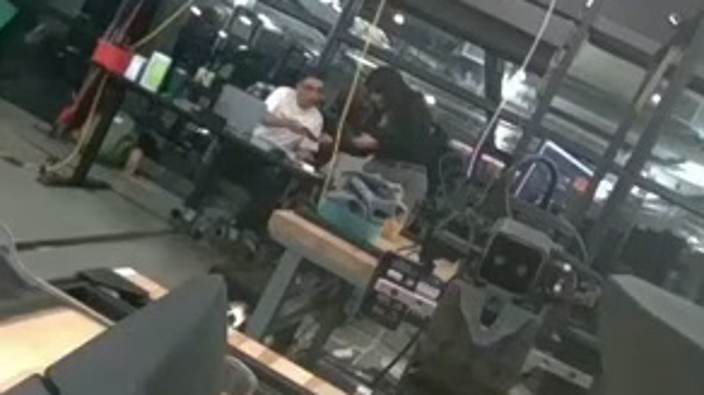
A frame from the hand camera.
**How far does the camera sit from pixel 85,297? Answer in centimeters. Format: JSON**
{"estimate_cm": 78.0}

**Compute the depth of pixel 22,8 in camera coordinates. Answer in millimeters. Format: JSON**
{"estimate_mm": 5002}

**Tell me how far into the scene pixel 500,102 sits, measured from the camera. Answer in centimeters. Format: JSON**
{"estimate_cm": 459.7}

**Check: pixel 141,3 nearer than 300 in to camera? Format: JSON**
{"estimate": true}

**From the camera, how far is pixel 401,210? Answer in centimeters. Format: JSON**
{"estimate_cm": 228.9}

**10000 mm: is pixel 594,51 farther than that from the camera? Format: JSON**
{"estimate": false}

